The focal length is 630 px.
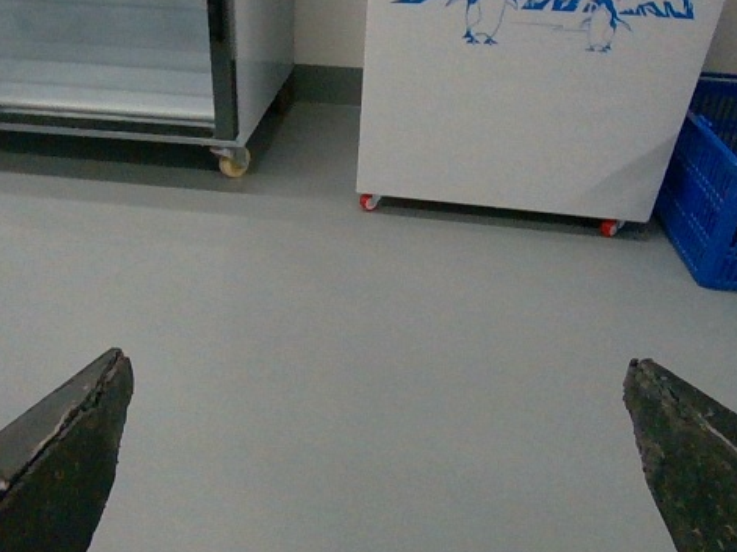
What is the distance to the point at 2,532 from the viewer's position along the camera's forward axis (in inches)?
2.57

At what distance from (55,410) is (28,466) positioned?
0.033 ft

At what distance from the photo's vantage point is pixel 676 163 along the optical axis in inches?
42.04

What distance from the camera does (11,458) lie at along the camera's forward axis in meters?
0.07

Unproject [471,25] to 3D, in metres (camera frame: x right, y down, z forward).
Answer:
(0.151, -0.367, 0.911)

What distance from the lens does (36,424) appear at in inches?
2.99

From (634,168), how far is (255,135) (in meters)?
0.76

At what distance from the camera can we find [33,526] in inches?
2.81

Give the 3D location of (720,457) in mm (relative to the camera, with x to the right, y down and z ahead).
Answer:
(44, 23, 83)

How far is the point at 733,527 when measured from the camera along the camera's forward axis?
8.2 centimetres

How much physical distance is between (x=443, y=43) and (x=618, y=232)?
1.550ft

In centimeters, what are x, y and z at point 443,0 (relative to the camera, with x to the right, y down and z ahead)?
(10.8, -39.9, 89.5)

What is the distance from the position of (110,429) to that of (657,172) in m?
1.06

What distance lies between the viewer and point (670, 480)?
0.305ft

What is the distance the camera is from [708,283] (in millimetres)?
1023

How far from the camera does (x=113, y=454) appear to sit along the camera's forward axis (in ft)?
0.30
